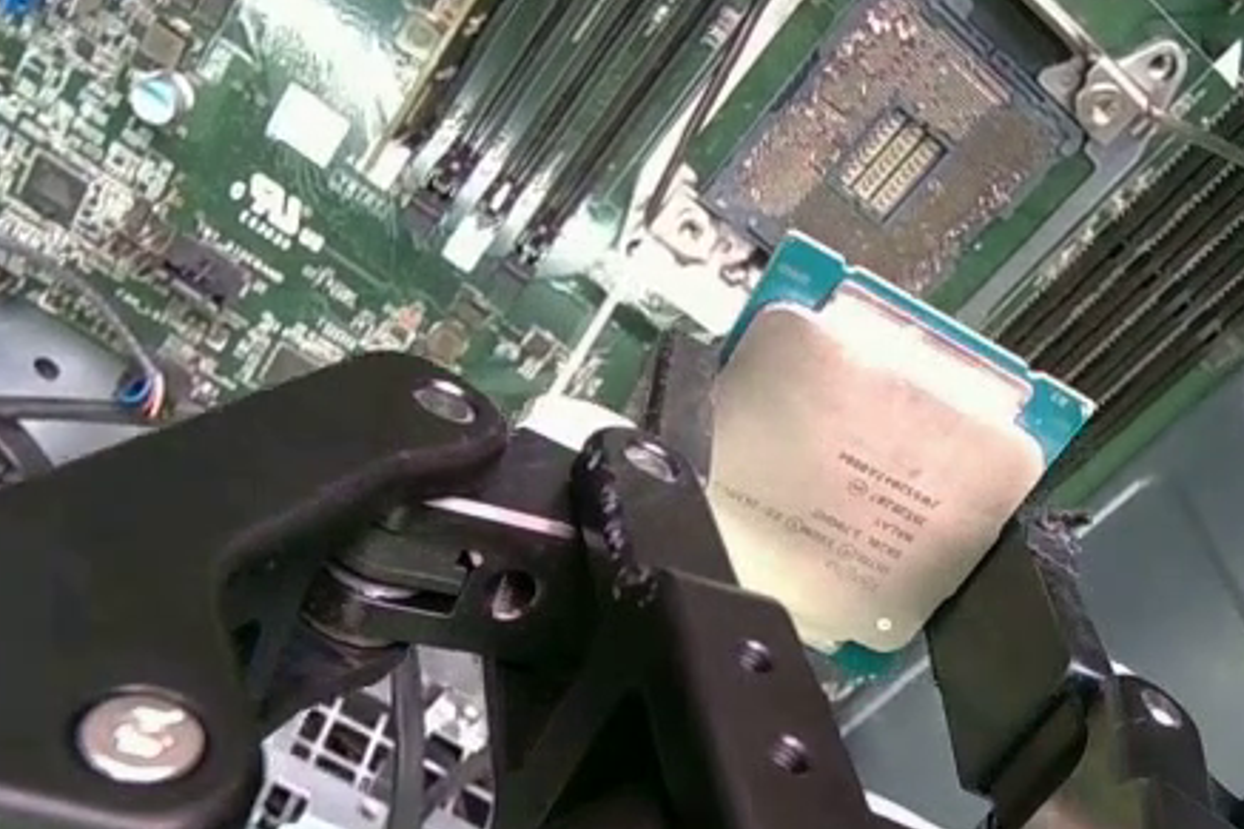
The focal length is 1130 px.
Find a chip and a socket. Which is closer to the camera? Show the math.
Chip: pixel (872, 494), depth ≈ 14.6 cm
Socket: pixel (889, 138), depth ≈ 22.1 cm
Comparison: 14.6 < 22.1
Closer to the camera: chip
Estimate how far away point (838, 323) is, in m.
0.14
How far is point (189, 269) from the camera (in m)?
0.24
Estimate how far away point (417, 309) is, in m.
0.25
